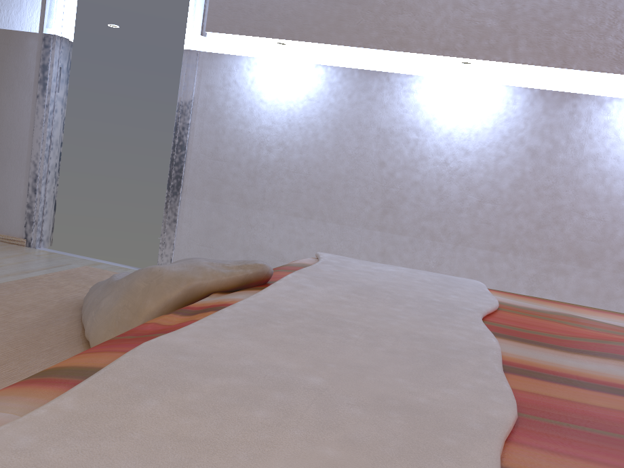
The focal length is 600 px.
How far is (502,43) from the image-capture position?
2.78 m

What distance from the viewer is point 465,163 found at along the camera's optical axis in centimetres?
308

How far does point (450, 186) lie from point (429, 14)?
0.85m

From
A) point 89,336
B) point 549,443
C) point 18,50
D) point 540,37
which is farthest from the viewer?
point 18,50

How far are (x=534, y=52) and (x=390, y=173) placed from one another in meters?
0.89

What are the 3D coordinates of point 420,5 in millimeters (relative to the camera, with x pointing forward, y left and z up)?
(2862, -513, 1086)

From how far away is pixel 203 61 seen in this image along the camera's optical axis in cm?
338

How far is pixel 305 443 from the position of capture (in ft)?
1.93

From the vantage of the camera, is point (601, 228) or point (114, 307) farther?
point (601, 228)

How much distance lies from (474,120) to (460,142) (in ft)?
0.43

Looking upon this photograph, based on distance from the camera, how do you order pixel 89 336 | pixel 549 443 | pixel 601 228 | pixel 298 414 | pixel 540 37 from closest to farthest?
pixel 298 414 < pixel 549 443 < pixel 89 336 < pixel 540 37 < pixel 601 228

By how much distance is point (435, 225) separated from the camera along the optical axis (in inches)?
124

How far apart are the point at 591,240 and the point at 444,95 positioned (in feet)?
3.34

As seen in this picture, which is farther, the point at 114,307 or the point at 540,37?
the point at 540,37

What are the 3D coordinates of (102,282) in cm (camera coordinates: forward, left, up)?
(159, 55, -13)

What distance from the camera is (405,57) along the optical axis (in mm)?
3030

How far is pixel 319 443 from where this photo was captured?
591 millimetres

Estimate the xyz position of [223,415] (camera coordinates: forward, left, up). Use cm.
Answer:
(62, 9, -19)

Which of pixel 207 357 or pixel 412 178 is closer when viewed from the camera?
pixel 207 357

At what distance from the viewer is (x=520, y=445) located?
0.70m

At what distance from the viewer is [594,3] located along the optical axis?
268cm

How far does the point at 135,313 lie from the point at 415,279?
0.74 meters

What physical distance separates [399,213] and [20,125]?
7.85 feet
